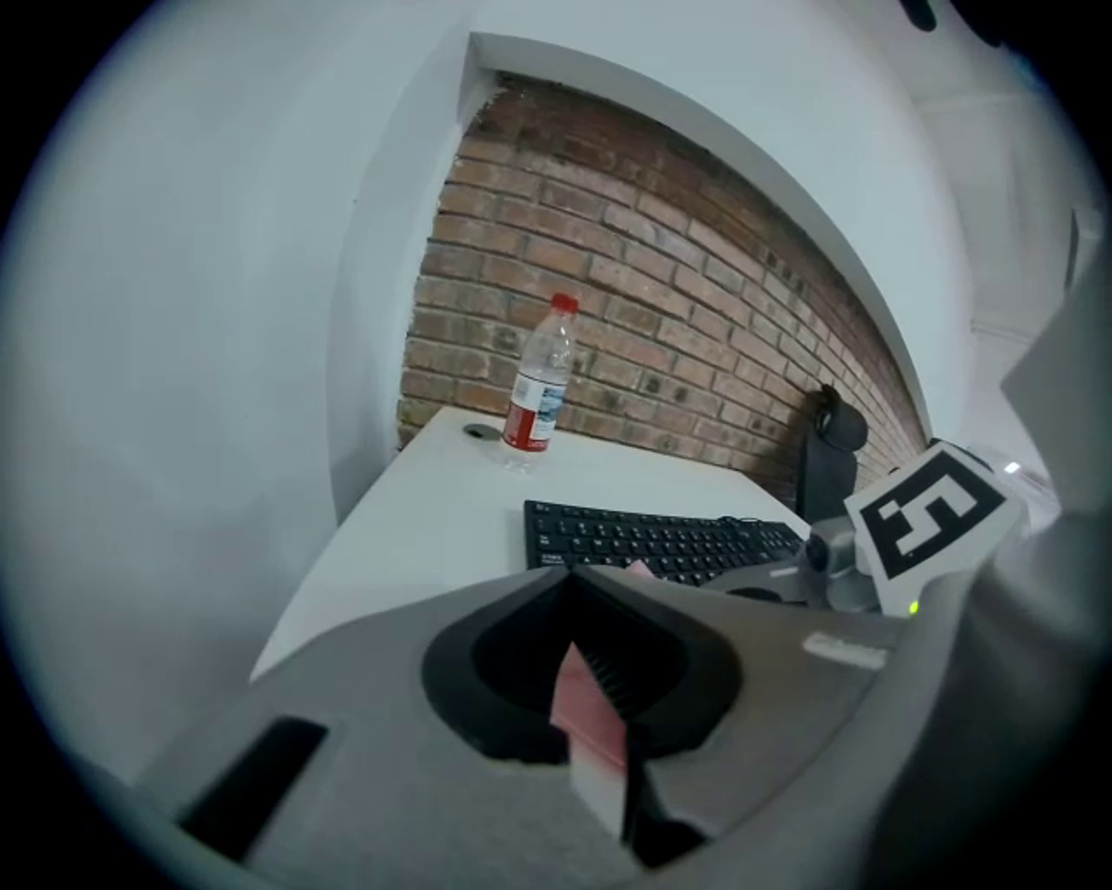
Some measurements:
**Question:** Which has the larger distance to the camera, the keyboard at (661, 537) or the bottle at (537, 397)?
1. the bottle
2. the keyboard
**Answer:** 1. the bottle

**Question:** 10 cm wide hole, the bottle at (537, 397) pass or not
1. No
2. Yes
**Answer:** 2. Yes

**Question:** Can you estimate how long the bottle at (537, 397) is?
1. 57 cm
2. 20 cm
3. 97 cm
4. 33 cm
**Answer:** 2. 20 cm

